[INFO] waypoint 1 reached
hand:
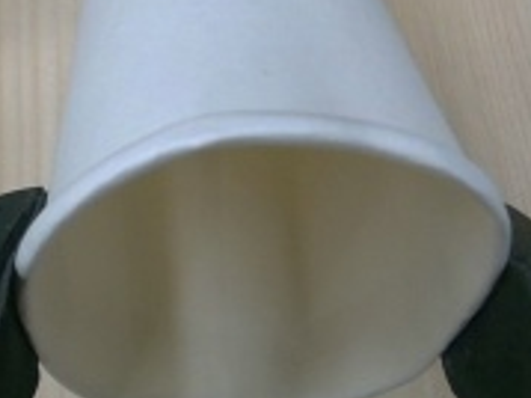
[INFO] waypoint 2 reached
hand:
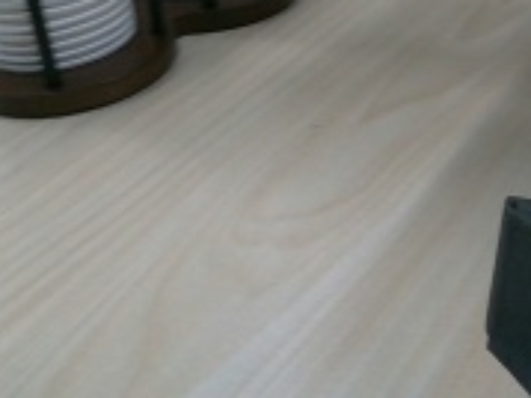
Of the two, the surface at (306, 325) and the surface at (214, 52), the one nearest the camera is the surface at (306, 325).
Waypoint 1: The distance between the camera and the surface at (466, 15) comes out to 0.21 m.
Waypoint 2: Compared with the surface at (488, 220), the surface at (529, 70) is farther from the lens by 0.08 m.
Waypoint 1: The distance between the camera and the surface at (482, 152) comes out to 0.20 m.
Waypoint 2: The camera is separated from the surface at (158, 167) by 0.24 m.
